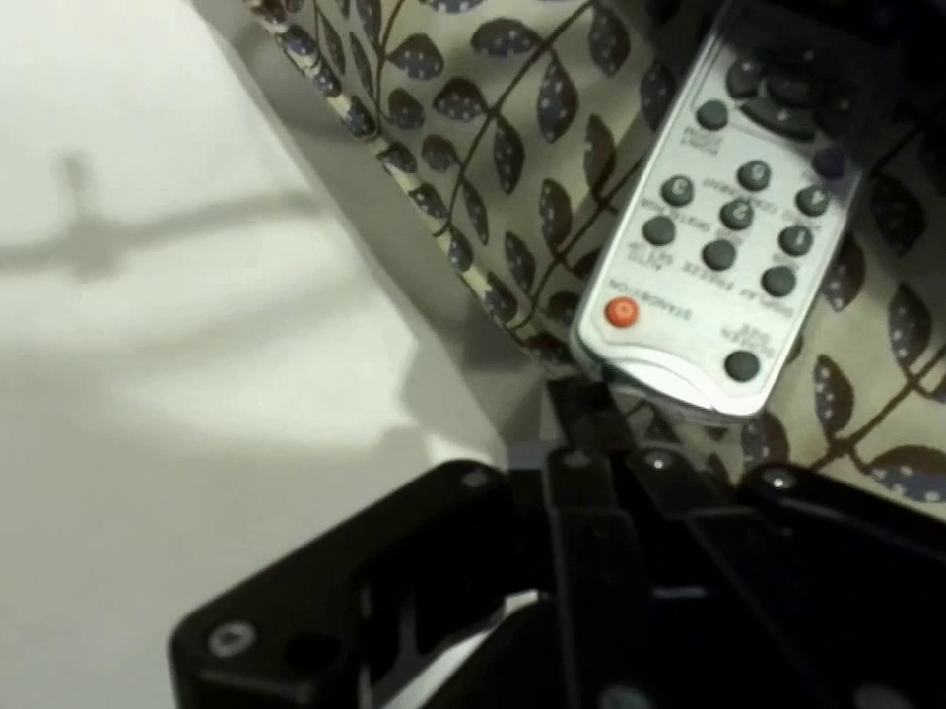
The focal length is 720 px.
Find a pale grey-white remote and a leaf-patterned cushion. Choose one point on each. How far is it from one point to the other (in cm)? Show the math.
Pale grey-white remote: pixel (715, 226), depth ≈ 16.3 cm
Leaf-patterned cushion: pixel (918, 325), depth ≈ 17.0 cm
Gap in the image plane ≈ 5.5 cm
Depth gap = 17.0 − 16.3 = 0.7 cm
Total distance = √(gap in the image plane² + depth gap²) = √(5.5² + 0.7²) = 5.5 cm
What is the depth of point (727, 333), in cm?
15.7
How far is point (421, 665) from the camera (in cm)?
11.1
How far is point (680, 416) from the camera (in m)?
0.160
